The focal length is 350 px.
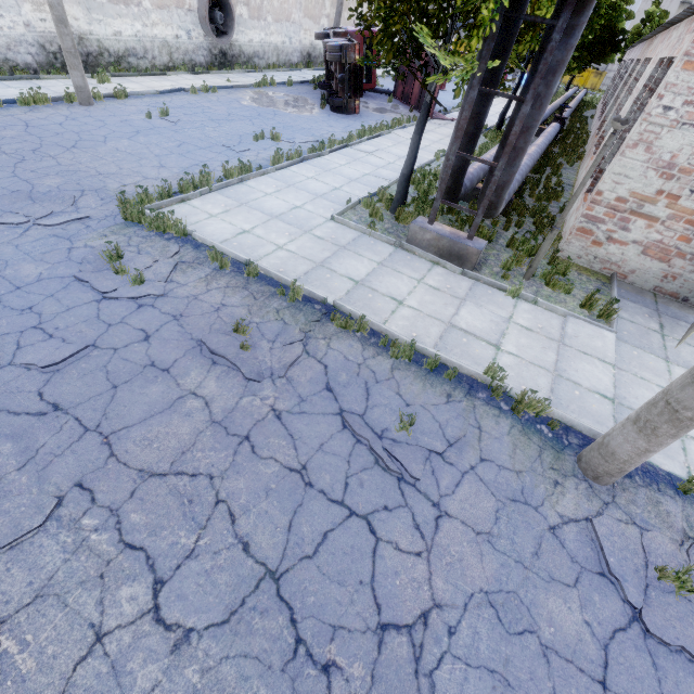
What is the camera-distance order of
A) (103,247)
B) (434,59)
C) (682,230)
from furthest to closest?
1. (682,230)
2. (434,59)
3. (103,247)

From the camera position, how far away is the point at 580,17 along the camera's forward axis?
18.6 ft

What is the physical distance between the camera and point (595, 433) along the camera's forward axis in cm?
512

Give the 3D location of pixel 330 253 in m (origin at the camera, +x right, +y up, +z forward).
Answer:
(-0.38, 2.12, 7.86)

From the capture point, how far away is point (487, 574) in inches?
144

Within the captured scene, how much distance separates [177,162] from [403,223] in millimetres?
6931

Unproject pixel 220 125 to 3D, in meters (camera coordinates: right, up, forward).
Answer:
(-4.89, 8.59, 13.45)

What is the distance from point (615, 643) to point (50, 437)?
20.9 ft

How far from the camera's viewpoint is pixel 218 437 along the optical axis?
14.1 feet

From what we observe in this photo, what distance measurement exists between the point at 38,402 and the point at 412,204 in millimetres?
10011

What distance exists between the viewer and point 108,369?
15.7ft

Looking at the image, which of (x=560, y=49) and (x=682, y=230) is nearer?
(x=560, y=49)

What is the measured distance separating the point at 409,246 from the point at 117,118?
38.4 feet

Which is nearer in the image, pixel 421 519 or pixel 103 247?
pixel 421 519

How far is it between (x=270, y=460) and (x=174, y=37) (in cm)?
2404

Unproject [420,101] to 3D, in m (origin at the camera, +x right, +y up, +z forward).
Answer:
(4.41, 14.81, 20.92)

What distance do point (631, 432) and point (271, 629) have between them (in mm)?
4416

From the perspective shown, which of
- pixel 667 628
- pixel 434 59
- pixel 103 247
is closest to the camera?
pixel 667 628

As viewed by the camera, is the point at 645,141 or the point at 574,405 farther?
the point at 645,141

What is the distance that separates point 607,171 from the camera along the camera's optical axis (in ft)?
26.9

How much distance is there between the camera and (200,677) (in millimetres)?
2816

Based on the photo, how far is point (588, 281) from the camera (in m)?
8.77

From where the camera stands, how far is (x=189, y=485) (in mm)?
3855
